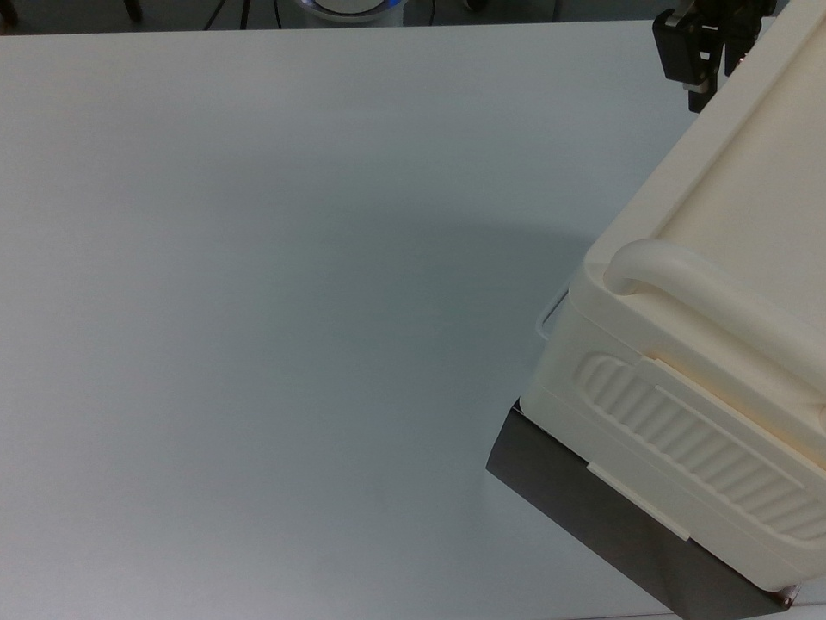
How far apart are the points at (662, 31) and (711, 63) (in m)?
0.057
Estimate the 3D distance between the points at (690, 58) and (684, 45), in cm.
1.3
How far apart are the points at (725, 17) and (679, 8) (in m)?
0.040
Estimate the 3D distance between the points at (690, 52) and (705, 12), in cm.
3.0
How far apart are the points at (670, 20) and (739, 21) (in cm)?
10.7
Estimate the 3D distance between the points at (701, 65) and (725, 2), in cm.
4.4
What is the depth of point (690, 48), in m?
0.547
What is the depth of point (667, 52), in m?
0.563
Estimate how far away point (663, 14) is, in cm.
54.2
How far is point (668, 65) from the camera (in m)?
0.574
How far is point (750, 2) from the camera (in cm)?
57.4
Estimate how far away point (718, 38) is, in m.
0.562
